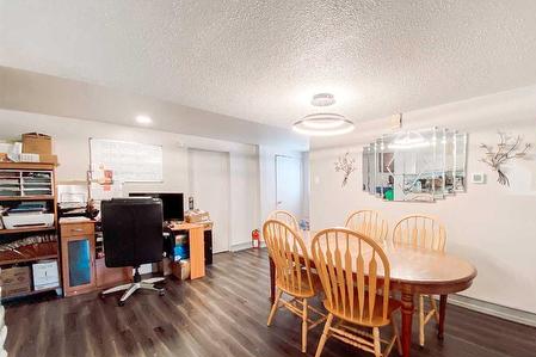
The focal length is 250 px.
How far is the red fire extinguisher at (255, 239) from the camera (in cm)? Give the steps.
Endpoints: (255, 228), (255, 248)
Physical span ≈ 39.6 cm
Span in the image = 248 - 228 = 20 px
Distance = focal length * physical span / span in the image = 250 * 39.6 / 20 = 495.0 cm
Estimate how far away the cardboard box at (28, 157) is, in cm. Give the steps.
Endpoints: (19, 157), (39, 158)
Physical span ≈ 21.0 cm
Span in the image = sqrt((39 - 19)^2 + (158 - 157)^2) = 20 px
Distance = focal length * physical span / span in the image = 250 * 21.0 / 20 = 262.5 cm
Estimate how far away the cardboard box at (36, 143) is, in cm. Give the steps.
Endpoints: (21, 143), (52, 143)
Physical span ≈ 33.5 cm
Span in the image = 52 - 21 = 31 px
Distance = focal length * physical span / span in the image = 250 * 33.5 / 31 = 270.2 cm
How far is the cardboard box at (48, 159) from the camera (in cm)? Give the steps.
Endpoints: (39, 156), (58, 160)
Physical span ≈ 20.8 cm
Span in the image = sqrt((58 - 39)^2 + (160 - 156)^2) = 19 px
Distance = focal length * physical span / span in the image = 250 * 20.8 / 19 = 273.7 cm
